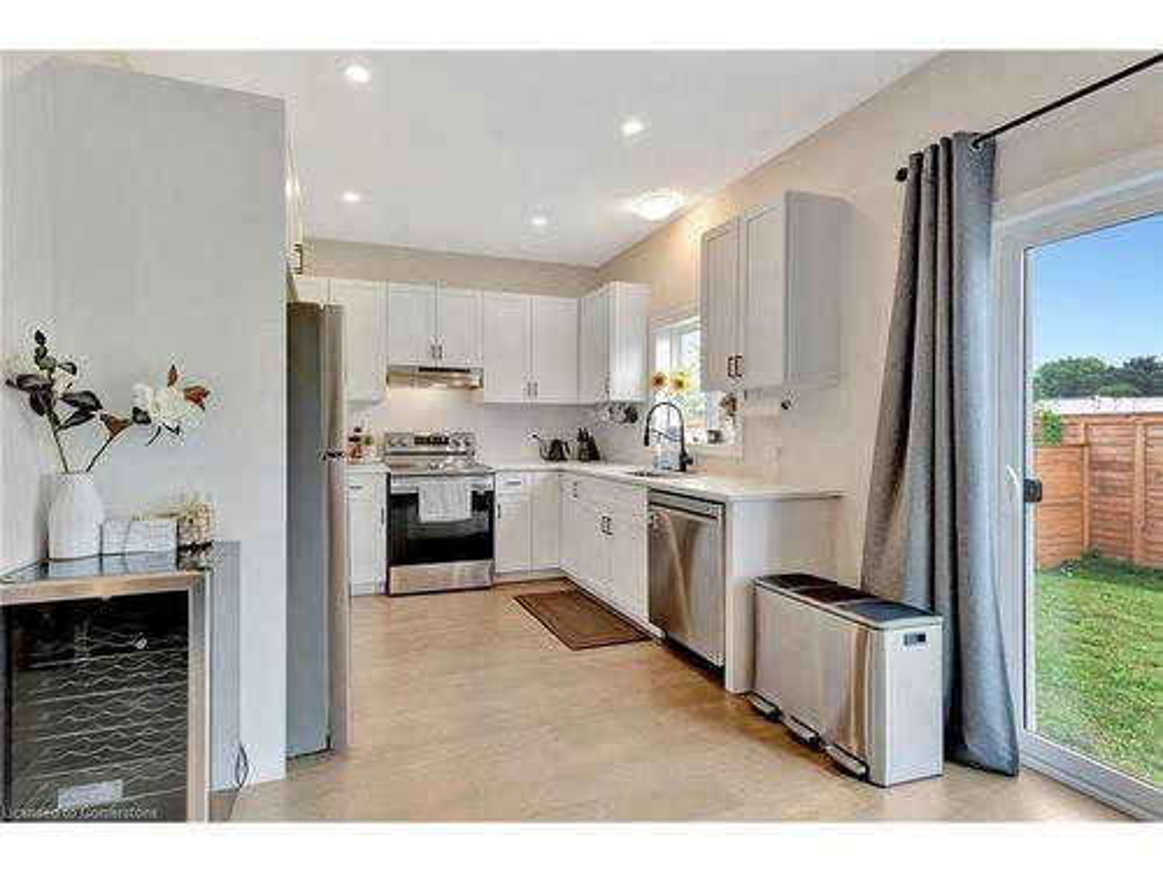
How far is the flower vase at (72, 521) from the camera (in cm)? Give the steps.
Opposite edges: (76, 472), (76, 559)
Actual span ≈ 25.4 cm
Apparent span = 559 − 472 = 87 px
Focal length ≈ 610 px
Distance = focal length × actual span / apparent span = 610 × 25.4 / 87 = 178.1 cm
